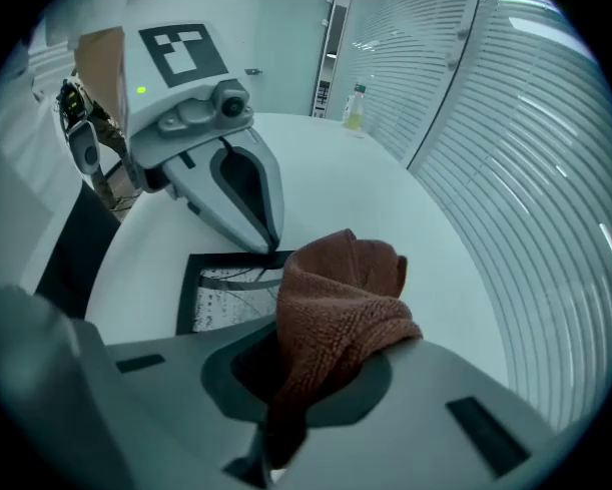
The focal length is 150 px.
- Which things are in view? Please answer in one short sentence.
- The view shows two robotic grippers, a brown cloth, a white table, a bottle, a black-framed object and window blinds.
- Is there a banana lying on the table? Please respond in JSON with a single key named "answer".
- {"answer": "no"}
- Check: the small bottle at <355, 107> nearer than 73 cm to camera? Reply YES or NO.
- YES
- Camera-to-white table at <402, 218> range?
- roughly 22.1 cm
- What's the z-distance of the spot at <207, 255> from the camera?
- roughly 13.6 cm
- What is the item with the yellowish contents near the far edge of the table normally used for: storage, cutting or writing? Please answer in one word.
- Storage
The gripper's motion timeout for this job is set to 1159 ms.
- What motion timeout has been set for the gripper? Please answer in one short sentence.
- The gripper's motion timeout is set to 1159 ms.
